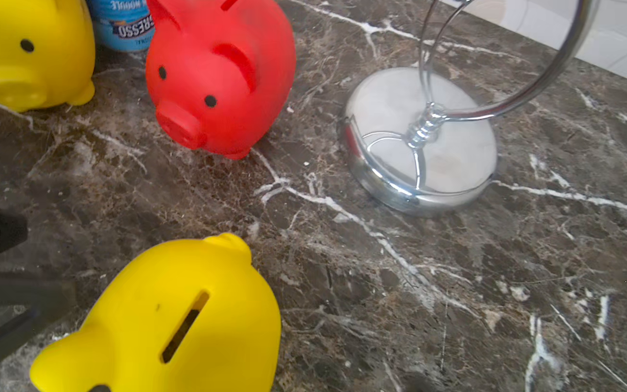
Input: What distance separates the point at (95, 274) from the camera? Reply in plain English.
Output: It's roughly 8.2 inches from the lens.
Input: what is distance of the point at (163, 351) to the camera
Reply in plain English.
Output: Maybe 4.9 inches.
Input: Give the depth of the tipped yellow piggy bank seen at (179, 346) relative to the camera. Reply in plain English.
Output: I'd say 4.9 inches.
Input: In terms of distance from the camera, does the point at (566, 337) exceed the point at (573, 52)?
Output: Yes.
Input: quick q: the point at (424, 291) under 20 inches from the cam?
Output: Yes.
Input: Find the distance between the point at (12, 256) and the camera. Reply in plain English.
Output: Roughly 7.7 inches.
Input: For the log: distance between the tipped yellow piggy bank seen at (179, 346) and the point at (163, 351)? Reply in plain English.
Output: ~0.4 inches
